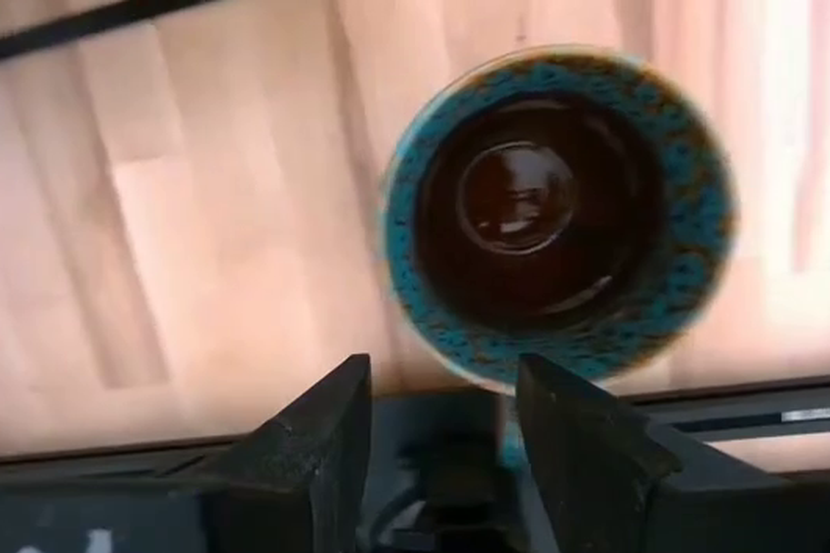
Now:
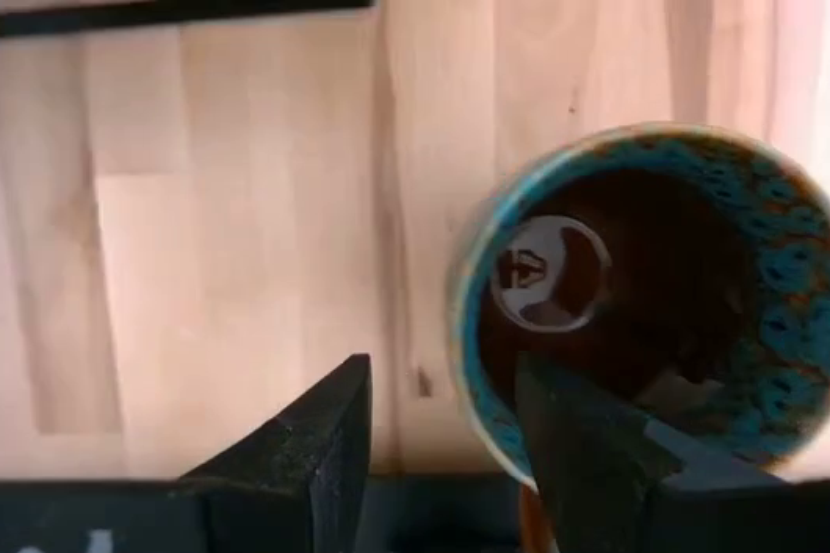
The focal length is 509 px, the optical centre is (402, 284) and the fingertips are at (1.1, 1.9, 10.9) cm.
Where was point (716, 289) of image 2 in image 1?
[642, 188]
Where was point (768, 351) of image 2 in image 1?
[676, 241]
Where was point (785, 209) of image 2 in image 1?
[659, 109]
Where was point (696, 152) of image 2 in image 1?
[570, 70]
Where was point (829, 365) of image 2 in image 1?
[712, 246]
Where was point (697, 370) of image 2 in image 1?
[630, 268]
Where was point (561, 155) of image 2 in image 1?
[445, 91]
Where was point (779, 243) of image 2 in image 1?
[667, 141]
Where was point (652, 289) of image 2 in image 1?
[603, 197]
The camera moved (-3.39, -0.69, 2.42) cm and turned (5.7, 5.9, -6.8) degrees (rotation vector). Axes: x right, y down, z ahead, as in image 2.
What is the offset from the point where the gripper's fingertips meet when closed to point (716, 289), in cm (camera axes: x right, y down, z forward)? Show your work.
Same point in image 1: (642, 188)
Lens distortion: small
With the camera's turn undone = (642, 188) rotated by (-5.7, -5.9, 6.8) degrees = (585, 267)
Disparity in x = 585 - 716 = -131 px
Pixels from centre = 585 - 402 = 183 px
Depth = (focal length * move right - pixels from centre * move ahead) / disparity = (509 * (-3.39) - 183 * 2.42) / (-131) = (-1725.51 - 442.86) / (-131) = -2168.37 / (-131) = 16.6 cm
Right of the camera ≈ 10.4 cm
Down from the camera ≈ 0.2 cm
From the fingertips = (right, down, depth) - fingertips = (10.4, 0.2, 16.6) - (1.1, 1.9, 10.9) = (9.3, -1.7, 5.7) cm
Between the fingers? no
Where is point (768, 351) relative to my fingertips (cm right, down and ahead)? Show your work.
Same point in image 1: (676, 241)
Lens distortion: small
With the camera's turn undone = (676, 241) rotated by (-5.7, -5.9, 6.8) degrees = (612, 321)
Disparity in x = 612 - 768 = -156 px
Pixels from centre = 612 - 402 = 210 px
Depth = (focal length * move right - pixels from centre * move ahead) / disparity = (509 * (-3.39) - 210 * 2.42) / (-156) = (-1725.51 - 508.2) / (-156) = -2233.71 / (-156) = 14.3 cm
Right of the camera = (x - centre x) * depth / focal length = (768 - 402) * 14.3 / 509 = 10.3 cm
Down from the camera = (y - centre y) * depth / focal length = (351 - 284) * 14.3 / 509 = 1.9 cm
From the fingertips = (right, down, depth) - fingertips = (10.3, 1.9, 14.3) - (1.1, 1.9, 10.9) = (9.2, 0.0, 3.4) cm
Between the fingers? no
